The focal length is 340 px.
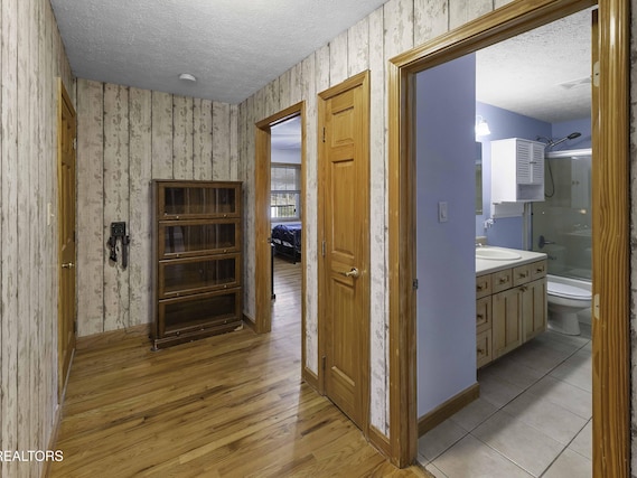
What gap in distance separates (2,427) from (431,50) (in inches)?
81.2

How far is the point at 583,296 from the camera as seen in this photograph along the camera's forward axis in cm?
320

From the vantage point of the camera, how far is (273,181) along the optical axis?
8506mm

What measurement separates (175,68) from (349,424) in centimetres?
290

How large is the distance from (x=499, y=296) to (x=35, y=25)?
3.19 metres

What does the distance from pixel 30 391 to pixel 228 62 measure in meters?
2.36

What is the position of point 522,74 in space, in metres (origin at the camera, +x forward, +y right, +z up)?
(2.86, 1.71, 1.38)

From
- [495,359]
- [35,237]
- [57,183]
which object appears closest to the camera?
[35,237]

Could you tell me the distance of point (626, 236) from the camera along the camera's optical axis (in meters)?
0.96

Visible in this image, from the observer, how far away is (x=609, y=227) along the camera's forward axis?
0.99m

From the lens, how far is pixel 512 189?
360 centimetres

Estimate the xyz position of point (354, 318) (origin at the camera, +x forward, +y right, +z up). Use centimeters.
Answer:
(206, 22, -48)

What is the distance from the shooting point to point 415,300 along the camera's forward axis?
1791mm

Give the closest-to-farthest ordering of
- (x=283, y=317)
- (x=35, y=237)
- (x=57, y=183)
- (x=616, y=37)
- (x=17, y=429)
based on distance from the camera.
(x=616, y=37), (x=17, y=429), (x=35, y=237), (x=57, y=183), (x=283, y=317)

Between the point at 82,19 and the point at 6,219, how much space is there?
5.30 ft

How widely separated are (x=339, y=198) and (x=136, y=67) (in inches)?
80.0

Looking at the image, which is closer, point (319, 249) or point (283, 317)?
point (319, 249)

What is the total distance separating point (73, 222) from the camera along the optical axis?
2960 millimetres

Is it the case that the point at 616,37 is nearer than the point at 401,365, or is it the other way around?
the point at 616,37

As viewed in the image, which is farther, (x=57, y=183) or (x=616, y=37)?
(x=57, y=183)

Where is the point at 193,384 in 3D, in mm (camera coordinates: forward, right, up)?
(2524, -922, -1071)

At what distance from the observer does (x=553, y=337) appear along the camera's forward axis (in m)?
3.30

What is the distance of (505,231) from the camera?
12.9ft
